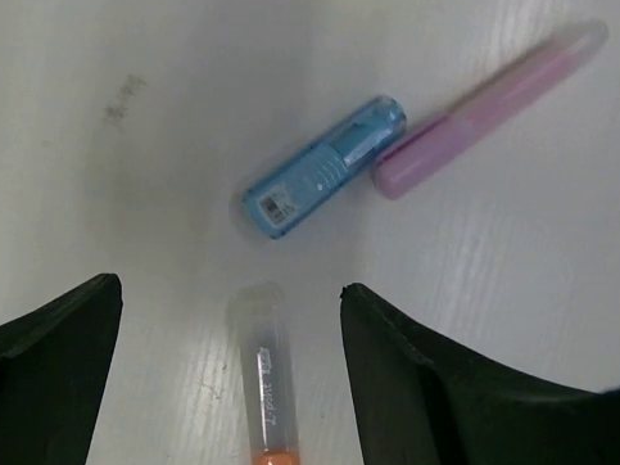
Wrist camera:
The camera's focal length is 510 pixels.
estimated width of the translucent blue marker at [281, 199]:
23 mm.
distance the translucent blue marker at [281, 199] to the orange marker at [256, 308]:
56 mm.
lens-to-orange marker at [256, 308] distance:
244 mm.
